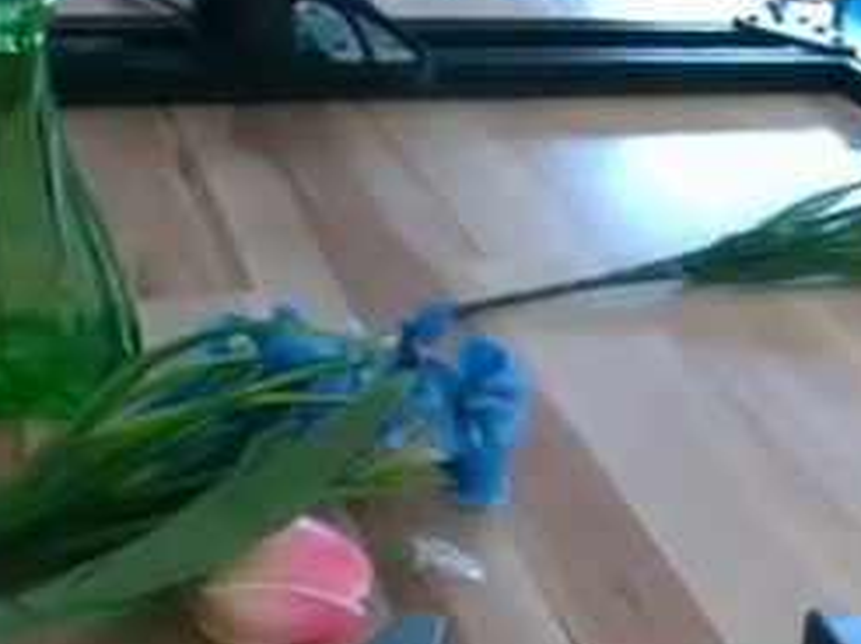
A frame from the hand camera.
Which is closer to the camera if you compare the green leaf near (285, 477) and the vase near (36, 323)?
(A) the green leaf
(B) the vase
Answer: (A)
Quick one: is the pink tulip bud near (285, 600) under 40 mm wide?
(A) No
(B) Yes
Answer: (B)
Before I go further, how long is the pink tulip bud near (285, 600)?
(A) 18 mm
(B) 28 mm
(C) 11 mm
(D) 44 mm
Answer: (D)
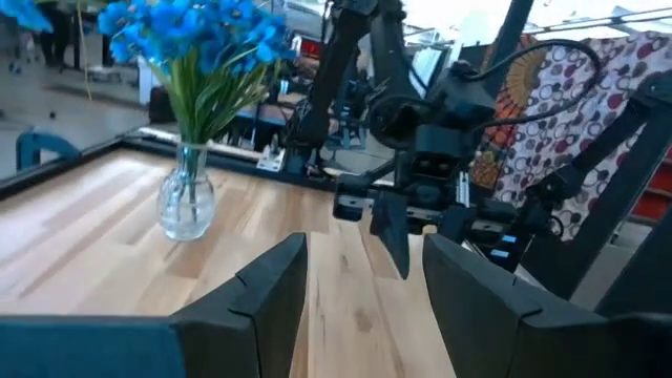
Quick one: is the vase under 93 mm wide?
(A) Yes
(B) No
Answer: (A)
